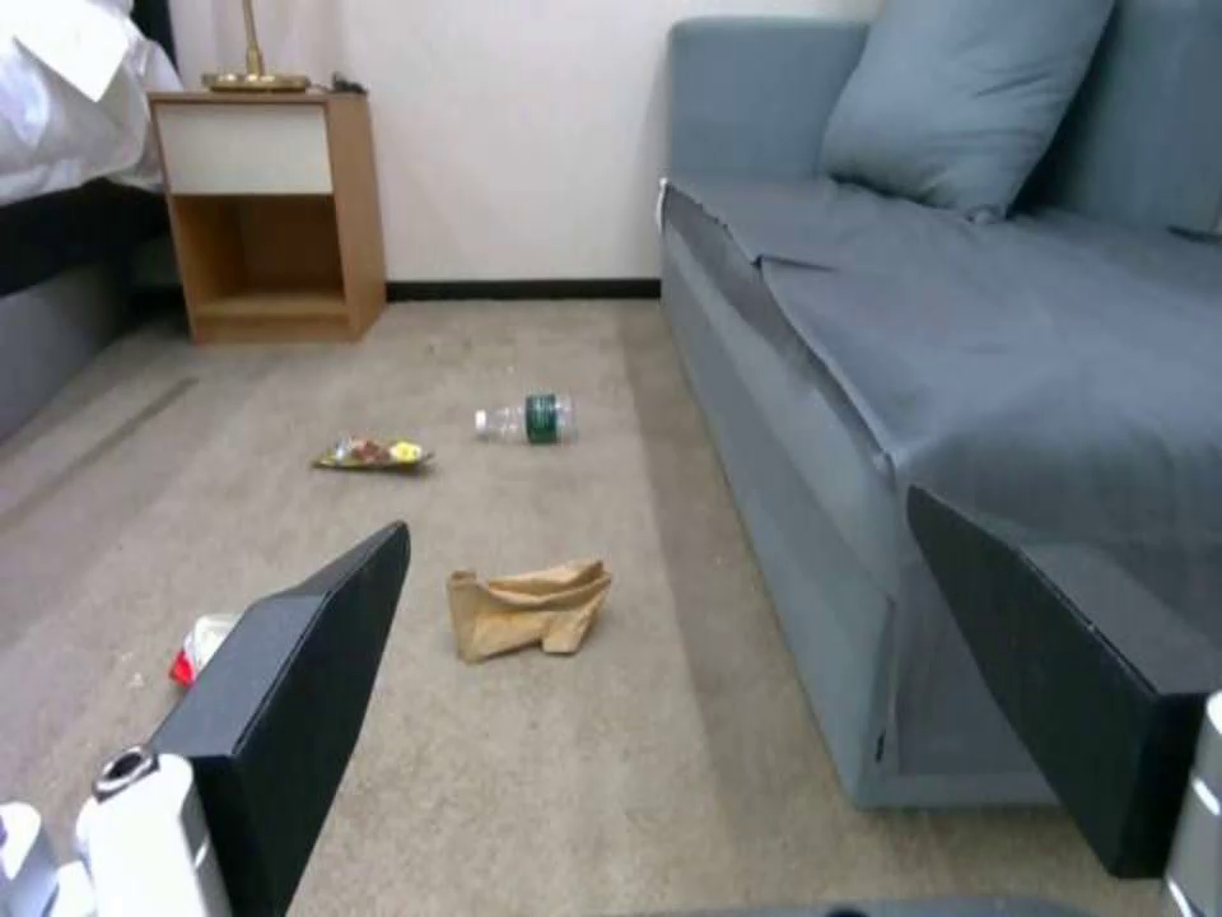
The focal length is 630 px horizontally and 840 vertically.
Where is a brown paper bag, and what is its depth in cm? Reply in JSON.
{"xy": [549, 606], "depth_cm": 72.0}
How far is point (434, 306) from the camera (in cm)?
182.6
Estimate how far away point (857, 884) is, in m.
0.506
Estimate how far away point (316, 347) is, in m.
1.535
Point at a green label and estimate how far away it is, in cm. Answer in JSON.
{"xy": [541, 405], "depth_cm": 111.6}
